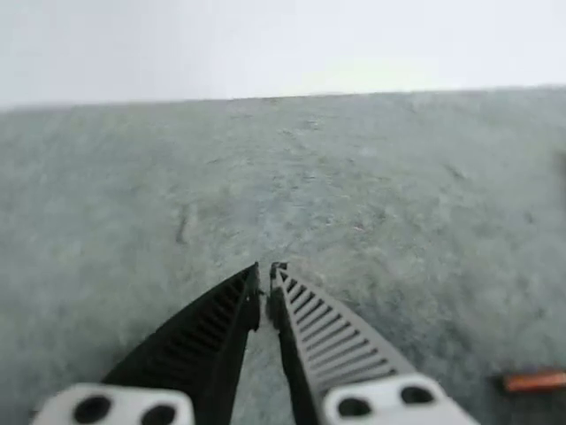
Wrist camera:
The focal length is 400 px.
The spot at pixel <169, 257> is at a depth of twenty-seven centimetres.
The camera sees the spot at pixel <415, 182> at a depth of thirty-one centimetres.
From the viewpoint of this photo, the spot at pixel <323, 392> is eight centimetres away.
Taking depth into account, the spot at pixel <86, 273> and the spot at pixel <415, 182> are twenty-four centimetres apart.
Relative to the camera, the spot at pixel <86, 273> sits at a depth of twenty-six centimetres.
The distance between the camera and the spot at pixel <132, 181> comes out to thirty-three centimetres.
The z-distance from the camera to the spot at pixel <27, 139> is thirty-nine centimetres.
